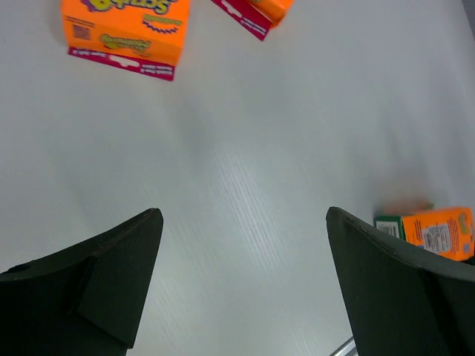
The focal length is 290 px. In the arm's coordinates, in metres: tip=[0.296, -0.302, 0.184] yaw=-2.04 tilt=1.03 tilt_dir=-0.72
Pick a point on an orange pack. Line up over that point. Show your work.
Orange pack: at (132, 35)
Spot straight below the gripper: (185, 212)
Error right in the image ≈ -0.058 m
Error up in the image ≈ 0.159 m
Image right, in the arm's axes = (cos(yaw), sin(yaw)) = (cos(-2.04), sin(-2.04)) = (-0.452, -0.892)
Image up, in the arm's axes = (-sin(yaw), cos(yaw)) = (0.892, -0.452)
Move = error right * image right + error up * image up = -0.058 * (-0.452, -0.892) + 0.159 * (0.892, -0.452) = (0.168, -0.020) m
New position = tip + move = (0.296, -0.302) + (0.168, -0.020) = (0.464, -0.322) m
Distance to move = sqrt(0.168^2 + (-0.020)^2) = 0.169 m
Already lined up (within 0.02 m)? 0.169 >= 0.02, so no
